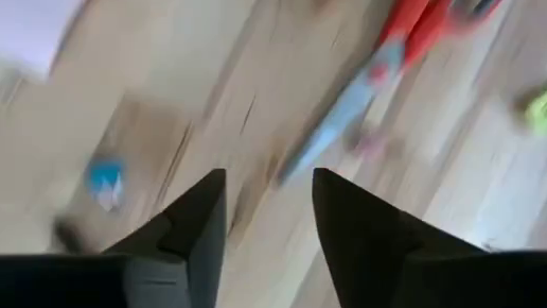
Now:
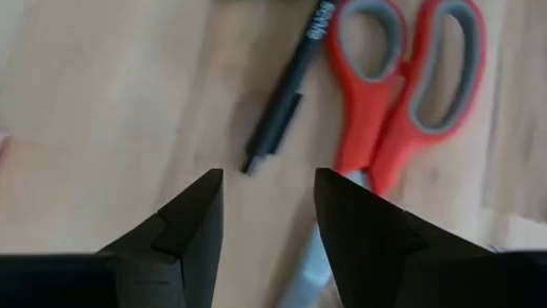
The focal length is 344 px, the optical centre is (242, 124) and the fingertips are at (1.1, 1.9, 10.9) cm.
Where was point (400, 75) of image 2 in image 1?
out of view
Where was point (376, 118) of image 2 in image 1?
[423, 2]
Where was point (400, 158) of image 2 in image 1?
[429, 40]
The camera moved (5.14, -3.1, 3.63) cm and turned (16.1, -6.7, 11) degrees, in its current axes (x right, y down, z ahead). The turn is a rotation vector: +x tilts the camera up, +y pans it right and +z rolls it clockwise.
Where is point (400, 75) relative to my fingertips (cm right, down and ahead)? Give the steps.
In image 1: out of view, so can't triangulate
Depth by eye ≈ 15.6 cm
Right of the camera = (x − centre x) × depth ÷ focal length = (400 − 242) × 15.6 ÷ 344 = 7.2 cm
Down from the camera = (y − centre y) × depth ÷ focal length = (75 − 124) × 15.6 ÷ 344 = -2.2 cm
From the fingertips = (right, down, depth) − fingertips = (7.2, -2.2, 15.6) − (1.1, 1.9, 10.9) = (6.1, -4.1, 4.7) cm
Between the fingers? no
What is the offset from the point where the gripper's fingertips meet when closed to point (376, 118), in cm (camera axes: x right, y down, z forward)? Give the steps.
In image 1: (423, 2)
Lens distortion: small
Corrected for the turn = (423, 2) rotated by (-16.1, 6.7, -11) degrees = (444, 63)
Disparity in x = 444 − 376 = 68 px
Pixels from centre = 444 − 242 = 202 px
Depth = (focal length × move right − pixels from centre × move ahead) ÷ disparity = (344 × 5.14 − 202 × 3.63) ÷ 68 = (1768.16 − 733.26) ÷ 68 = 1034.9 ÷ 68 = 15.2 cm
Right of the camera = (x − centre x) × depth ÷ focal length = (376 − 242) × 15.2 ÷ 344 = 5.9 cm
Down from the camera = (y − centre y) × depth ÷ focal length = (118 − 124) × 15.2 ÷ 344 = -0.3 cm
From the fingertips = (right, down, depth) − fingertips = (5.9, -0.3, 15.2) − (1.1, 1.9, 10.9) = (4.8, -2.2, 4.3) cm
Between the fingers? no
